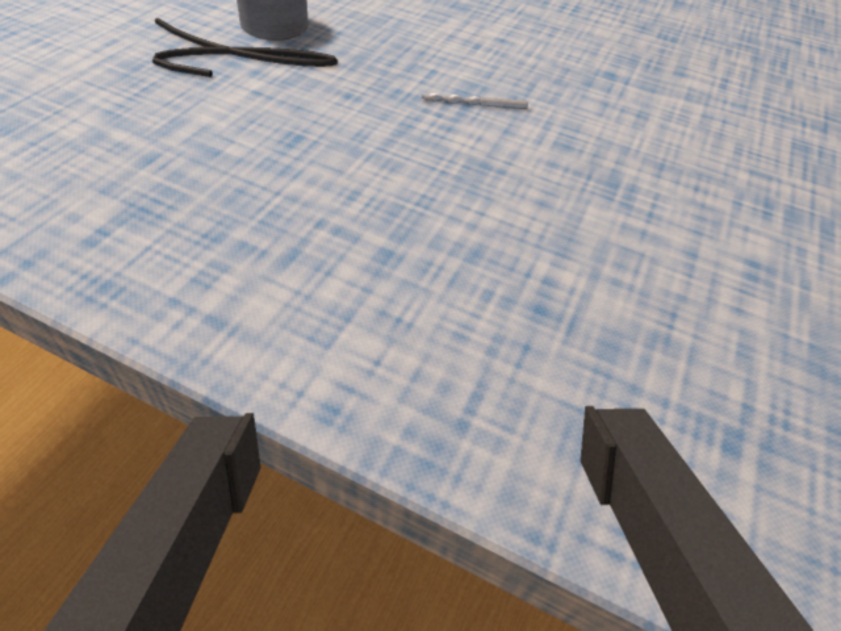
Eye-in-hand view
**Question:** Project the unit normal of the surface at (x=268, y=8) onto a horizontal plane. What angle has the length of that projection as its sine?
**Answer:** 90 deg

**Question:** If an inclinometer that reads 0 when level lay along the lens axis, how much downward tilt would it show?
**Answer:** 50 deg

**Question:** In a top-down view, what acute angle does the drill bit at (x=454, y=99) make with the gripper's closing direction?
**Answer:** 2 deg

